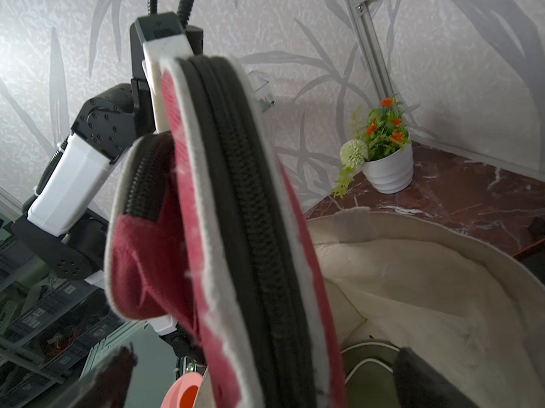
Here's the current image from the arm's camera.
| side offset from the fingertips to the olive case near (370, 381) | right 6.6 inches |
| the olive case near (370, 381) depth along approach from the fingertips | 7.2 inches |
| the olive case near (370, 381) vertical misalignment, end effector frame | down 12.2 inches |
